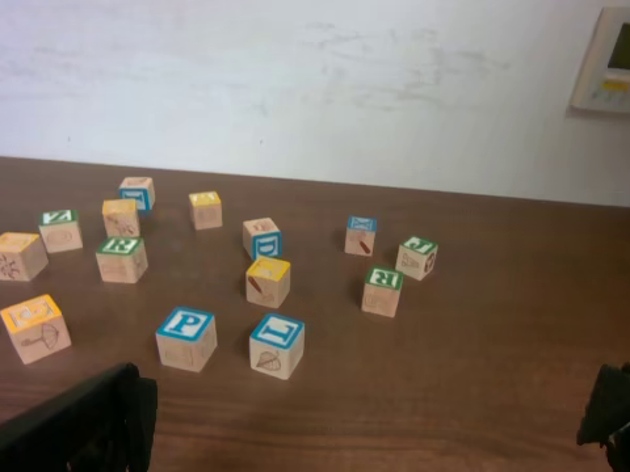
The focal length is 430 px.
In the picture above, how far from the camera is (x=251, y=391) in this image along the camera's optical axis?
0.30 meters

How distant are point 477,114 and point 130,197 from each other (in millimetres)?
468

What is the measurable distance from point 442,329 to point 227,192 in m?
0.35

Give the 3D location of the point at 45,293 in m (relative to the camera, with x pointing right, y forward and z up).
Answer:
(-0.231, 0.386, -0.049)

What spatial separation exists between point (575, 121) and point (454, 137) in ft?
0.59

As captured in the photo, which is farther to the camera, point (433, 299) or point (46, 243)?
point (46, 243)

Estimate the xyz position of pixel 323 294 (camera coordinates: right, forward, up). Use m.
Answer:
(0.009, 0.400, -0.055)

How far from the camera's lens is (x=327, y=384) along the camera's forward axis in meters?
0.31

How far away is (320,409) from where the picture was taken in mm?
288

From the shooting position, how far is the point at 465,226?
0.54m

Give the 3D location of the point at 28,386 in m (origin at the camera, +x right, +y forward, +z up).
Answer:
(-0.190, 0.299, -0.100)

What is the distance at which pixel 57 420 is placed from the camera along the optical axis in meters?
0.07

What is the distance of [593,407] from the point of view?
8.3 cm

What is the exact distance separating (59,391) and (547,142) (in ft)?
2.12

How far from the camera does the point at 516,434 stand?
0.28m

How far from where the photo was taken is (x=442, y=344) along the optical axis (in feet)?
1.14

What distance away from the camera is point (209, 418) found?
11.05 inches

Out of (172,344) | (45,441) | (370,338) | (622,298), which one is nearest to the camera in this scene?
(45,441)

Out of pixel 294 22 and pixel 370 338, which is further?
pixel 294 22

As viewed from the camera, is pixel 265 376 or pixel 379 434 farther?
pixel 265 376

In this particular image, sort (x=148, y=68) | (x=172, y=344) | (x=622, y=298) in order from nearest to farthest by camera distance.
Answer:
1. (x=172, y=344)
2. (x=622, y=298)
3. (x=148, y=68)

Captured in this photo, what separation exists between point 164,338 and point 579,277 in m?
0.43

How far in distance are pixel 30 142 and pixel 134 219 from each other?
292mm
